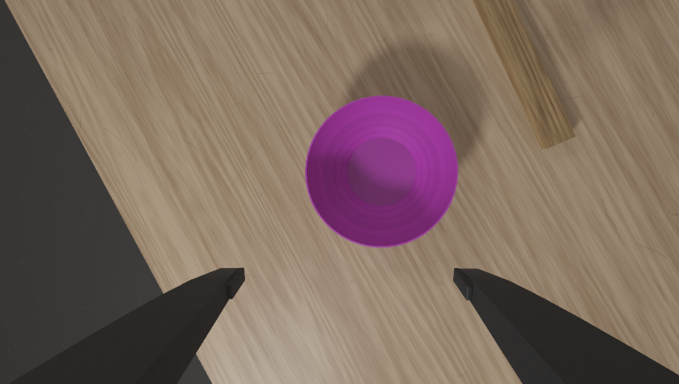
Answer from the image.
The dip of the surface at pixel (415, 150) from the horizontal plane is 49°.
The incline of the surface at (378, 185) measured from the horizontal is 0°.
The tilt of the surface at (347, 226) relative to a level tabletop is 62°.
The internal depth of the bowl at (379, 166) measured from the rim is 3.5 cm.
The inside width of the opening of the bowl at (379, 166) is 9.5 cm.
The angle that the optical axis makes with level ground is 79°.
